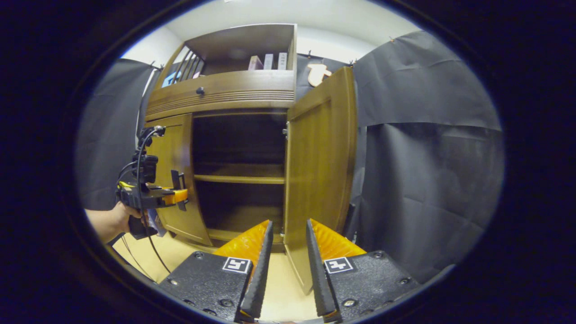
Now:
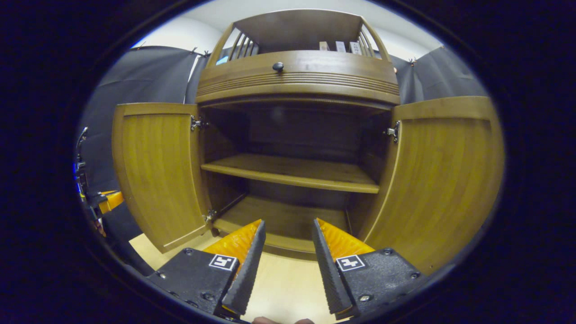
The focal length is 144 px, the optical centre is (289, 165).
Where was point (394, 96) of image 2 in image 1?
[288, 101]
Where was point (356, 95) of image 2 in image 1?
[256, 107]
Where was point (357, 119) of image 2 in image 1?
[278, 125]
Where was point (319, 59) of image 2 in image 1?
[234, 80]
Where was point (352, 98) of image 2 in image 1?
[251, 110]
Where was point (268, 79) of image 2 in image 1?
[195, 101]
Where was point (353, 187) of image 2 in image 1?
[260, 180]
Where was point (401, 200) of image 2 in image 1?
[295, 185]
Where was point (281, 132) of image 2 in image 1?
[214, 141]
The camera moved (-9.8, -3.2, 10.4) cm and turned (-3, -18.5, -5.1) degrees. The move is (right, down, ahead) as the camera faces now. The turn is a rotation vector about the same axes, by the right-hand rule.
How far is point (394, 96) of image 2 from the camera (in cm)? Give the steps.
Match in image 1: (288, 101)
Lens distortion: too large to triangulate
Depth by eye: about 21.2 cm
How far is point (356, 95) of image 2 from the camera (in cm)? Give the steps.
Match in image 1: (256, 107)
Lens distortion: too large to triangulate
Depth by eye: about 23.5 cm
